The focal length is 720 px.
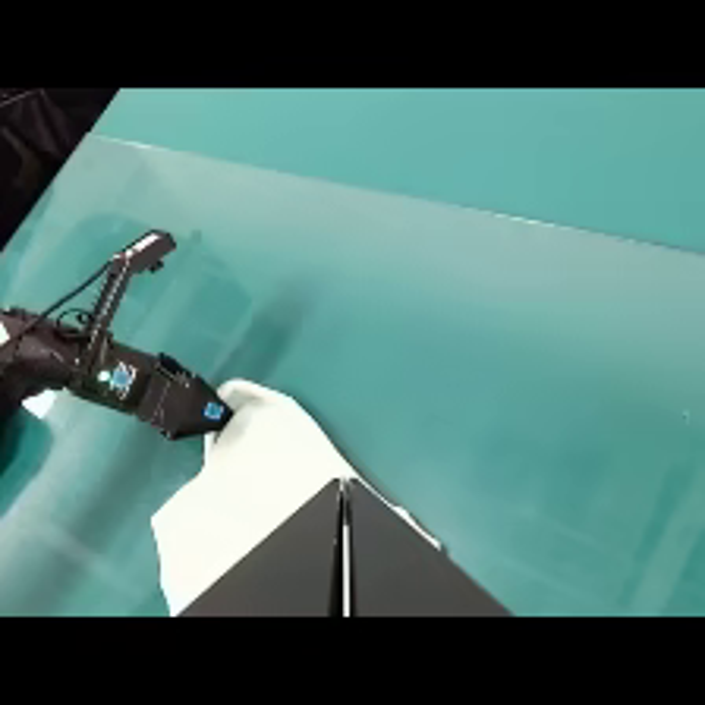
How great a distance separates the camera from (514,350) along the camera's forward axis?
656 mm

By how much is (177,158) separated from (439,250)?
399 millimetres

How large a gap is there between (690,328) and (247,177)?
52.2cm

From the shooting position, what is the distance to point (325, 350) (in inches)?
28.68

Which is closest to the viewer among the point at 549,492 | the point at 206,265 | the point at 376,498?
the point at 376,498

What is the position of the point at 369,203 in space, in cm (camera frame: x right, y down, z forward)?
(7.0, -20.8, 79.3)

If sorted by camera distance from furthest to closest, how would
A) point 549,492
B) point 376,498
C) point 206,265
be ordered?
1. point 206,265
2. point 549,492
3. point 376,498

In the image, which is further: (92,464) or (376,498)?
(92,464)

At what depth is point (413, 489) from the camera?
0.63 m

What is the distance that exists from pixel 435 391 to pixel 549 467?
0.403 feet

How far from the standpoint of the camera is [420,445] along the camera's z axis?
64.8cm

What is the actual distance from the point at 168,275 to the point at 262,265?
0.12 m

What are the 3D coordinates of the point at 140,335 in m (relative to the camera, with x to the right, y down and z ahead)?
(-0.191, -0.065, 0.829)

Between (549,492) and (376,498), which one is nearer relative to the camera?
(376,498)

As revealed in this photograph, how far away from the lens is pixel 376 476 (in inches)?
25.57

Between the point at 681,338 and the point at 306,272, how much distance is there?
36.9 centimetres

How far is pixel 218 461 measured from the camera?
0.69 meters

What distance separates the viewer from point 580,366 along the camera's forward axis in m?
0.63

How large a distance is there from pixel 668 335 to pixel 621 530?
0.18 meters

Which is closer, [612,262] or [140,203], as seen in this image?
[612,262]

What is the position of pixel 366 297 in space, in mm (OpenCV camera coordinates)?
(62, -97, 740)

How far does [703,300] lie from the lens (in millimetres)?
616

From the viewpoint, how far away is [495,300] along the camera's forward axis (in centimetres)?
68.6
